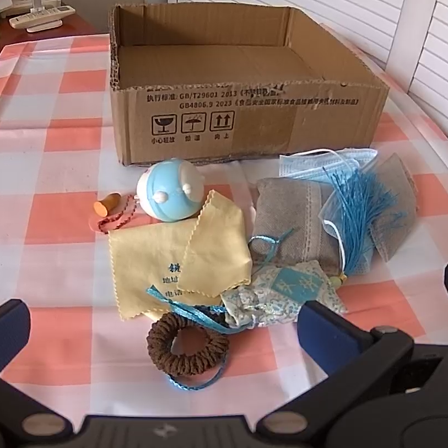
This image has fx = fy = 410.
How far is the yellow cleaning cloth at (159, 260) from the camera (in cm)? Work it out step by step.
Actual size ≈ 9.7 cm
Edge pixels: (112, 270), (246, 242)
Size in pixels = √((246 − 112)² + (270 − 242)²) = 137 px
Depth = focal length × actual size ÷ size in pixels = 410 × 9.7 ÷ 137 = 29.0 cm
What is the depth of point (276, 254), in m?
0.28
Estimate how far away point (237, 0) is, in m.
0.85
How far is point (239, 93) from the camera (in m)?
0.32
